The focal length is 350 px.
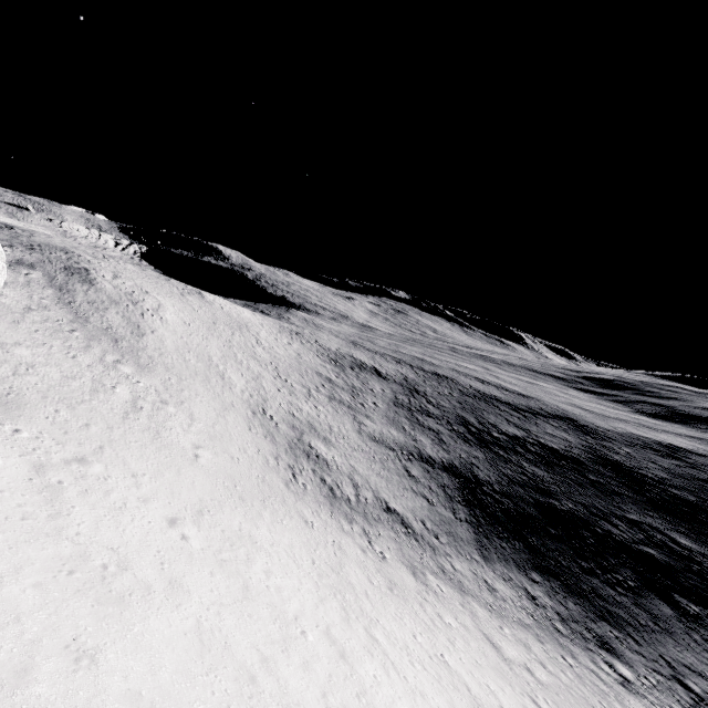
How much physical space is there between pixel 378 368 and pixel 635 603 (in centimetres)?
5130

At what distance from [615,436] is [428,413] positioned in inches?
1622

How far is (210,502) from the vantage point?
63.9 ft

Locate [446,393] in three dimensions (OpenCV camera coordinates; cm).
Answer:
(1879, 799, 7200)

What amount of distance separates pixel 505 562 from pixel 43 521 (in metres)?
33.9

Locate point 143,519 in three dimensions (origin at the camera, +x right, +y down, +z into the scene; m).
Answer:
(-8.66, 6.80, 14.55)

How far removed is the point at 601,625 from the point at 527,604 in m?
5.64

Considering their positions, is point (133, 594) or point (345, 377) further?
point (345, 377)

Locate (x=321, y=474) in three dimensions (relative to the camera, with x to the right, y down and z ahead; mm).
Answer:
(-2924, 10755, 31719)

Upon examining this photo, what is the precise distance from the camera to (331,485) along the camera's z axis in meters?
31.0

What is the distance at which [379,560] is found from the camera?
82.8ft

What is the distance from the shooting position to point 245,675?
1002cm

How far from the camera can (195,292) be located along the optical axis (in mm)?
56000

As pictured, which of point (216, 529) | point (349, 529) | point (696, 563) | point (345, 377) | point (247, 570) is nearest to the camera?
point (247, 570)

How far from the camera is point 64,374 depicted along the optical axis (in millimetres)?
21719

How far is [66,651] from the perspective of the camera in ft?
25.6

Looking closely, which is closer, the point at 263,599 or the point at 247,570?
the point at 263,599

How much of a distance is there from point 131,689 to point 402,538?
24.6m

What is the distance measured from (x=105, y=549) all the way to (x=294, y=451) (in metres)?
21.1

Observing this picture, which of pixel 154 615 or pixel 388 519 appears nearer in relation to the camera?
pixel 154 615

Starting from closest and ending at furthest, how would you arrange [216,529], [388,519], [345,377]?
1. [216,529]
2. [388,519]
3. [345,377]

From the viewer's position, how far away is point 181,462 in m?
21.5

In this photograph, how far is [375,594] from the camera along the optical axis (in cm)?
2078
